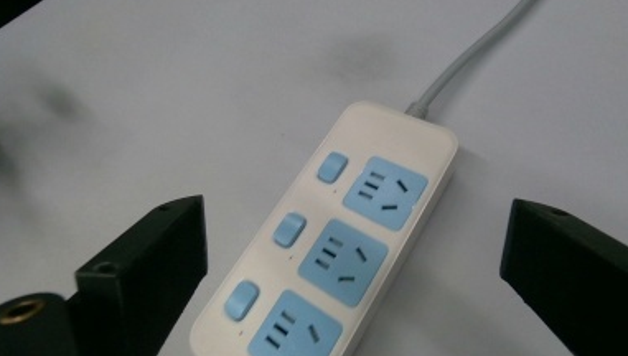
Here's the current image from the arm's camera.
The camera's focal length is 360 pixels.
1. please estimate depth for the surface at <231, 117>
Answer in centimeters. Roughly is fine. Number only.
28
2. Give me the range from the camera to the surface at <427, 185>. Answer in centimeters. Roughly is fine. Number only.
18
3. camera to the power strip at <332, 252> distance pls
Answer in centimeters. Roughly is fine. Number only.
18
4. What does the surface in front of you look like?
It is a plain, flat, pale grey or white surface with a few smudges.
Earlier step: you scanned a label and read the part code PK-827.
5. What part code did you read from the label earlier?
PK-827
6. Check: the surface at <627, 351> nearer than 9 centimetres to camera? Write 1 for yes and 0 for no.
1
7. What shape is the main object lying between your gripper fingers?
It is a long rectangular bar with rounded corners.
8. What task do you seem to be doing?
Possibly reaching for a power strip
